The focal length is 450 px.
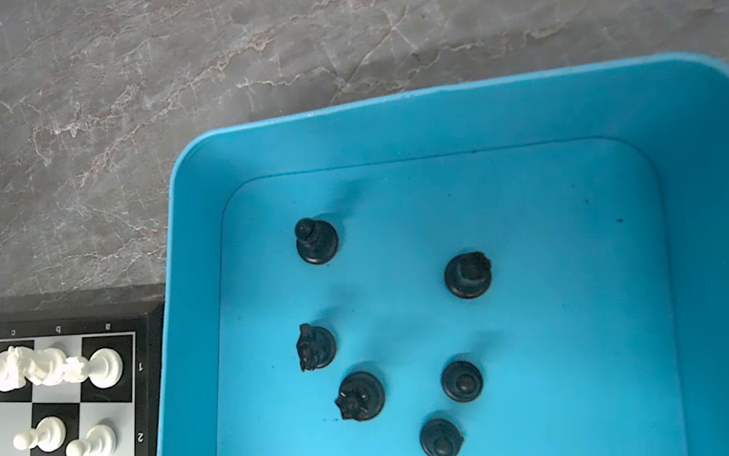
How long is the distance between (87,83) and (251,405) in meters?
0.21

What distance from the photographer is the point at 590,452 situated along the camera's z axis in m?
0.19

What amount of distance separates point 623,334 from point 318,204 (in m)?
0.13

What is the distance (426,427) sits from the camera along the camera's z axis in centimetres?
18.8

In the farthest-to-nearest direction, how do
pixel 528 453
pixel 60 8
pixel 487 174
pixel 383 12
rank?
pixel 60 8 > pixel 383 12 > pixel 487 174 > pixel 528 453

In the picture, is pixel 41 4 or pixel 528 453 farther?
pixel 41 4

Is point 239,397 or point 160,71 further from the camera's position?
point 160,71

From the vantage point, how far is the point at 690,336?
0.607 feet

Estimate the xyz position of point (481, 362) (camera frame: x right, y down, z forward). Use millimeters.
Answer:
(46, 53, 197)

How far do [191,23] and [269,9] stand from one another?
47 millimetres

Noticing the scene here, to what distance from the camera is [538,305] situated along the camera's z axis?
0.657 feet

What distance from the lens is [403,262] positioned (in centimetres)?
20.9

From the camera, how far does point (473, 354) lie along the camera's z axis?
0.20 meters

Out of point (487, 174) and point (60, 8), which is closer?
point (487, 174)

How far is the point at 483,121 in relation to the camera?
0.19 metres

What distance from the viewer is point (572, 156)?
21.2 cm

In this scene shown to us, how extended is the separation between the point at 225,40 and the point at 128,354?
167 mm

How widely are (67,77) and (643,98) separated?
288 millimetres

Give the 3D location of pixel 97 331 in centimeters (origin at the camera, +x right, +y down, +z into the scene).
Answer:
(-13.4, 4.8, 19.9)

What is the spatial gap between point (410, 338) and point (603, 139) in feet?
0.35

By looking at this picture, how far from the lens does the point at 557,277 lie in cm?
20.2

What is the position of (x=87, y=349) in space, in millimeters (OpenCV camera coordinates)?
(-139, 57, 197)

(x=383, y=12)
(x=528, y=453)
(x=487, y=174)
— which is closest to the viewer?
(x=528, y=453)
